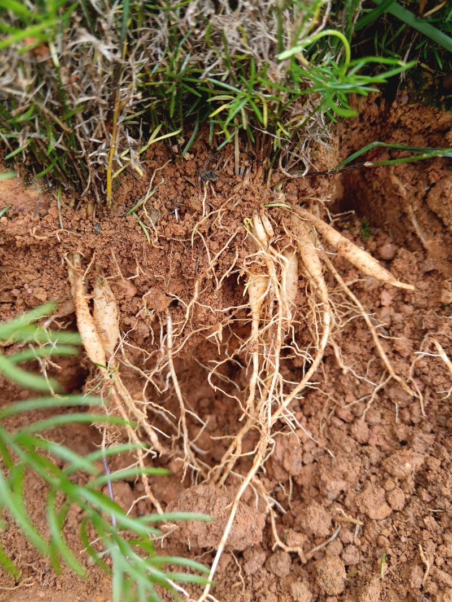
Depth reading at the dirt crumb seen at (220, 515)? A rough figure will do. Answer: Looks like 23 cm.
How much length does the soil-covered root seen at (104, 348) have? A rough figure will do. Answer: 11 cm, roughly.
What's the biggest dimension of the white tuber seen at (352, 251)? A rough figure will do. Answer: It's about 6 cm long.
What does the soil-covered root seen at (104, 348) measure across? A rough figure will do. Answer: Best guess: 1 cm.
how wide would u say the small pebble in soil seen at (331, 575) is
A rough figure will do. Answer: It's about 1 cm across.
